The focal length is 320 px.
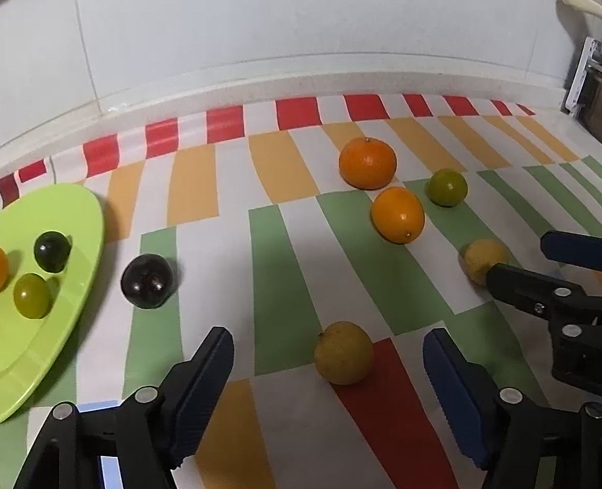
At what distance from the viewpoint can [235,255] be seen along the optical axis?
0.621 ft

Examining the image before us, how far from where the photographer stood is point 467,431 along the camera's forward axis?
65 millimetres

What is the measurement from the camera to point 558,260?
145mm

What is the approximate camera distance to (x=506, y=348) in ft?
0.448

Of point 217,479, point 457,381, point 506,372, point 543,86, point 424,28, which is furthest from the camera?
point 543,86

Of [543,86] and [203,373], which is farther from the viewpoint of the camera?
[543,86]

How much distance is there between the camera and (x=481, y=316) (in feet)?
0.499

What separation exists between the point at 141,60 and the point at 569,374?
0.381 meters

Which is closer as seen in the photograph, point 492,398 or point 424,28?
point 492,398

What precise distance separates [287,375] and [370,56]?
33.5 cm

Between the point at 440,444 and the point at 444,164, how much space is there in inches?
8.91

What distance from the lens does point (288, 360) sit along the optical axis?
0.143 meters

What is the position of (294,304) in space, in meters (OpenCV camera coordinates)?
(-0.004, 0.031, 0.164)

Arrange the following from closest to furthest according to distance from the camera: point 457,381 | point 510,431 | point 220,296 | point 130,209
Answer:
point 510,431
point 457,381
point 220,296
point 130,209

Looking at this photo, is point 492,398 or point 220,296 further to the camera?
point 220,296

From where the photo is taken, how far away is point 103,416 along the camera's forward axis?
0.067 metres

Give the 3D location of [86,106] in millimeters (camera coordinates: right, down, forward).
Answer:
(-230, -144, 256)

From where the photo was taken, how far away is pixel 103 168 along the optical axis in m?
0.272

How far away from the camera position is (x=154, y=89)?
0.897 ft

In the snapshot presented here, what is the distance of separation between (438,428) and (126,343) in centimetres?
16.1

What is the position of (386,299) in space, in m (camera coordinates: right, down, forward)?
(0.045, 0.029, 0.164)

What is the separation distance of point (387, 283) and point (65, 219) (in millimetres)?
241

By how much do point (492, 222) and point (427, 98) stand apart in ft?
0.694
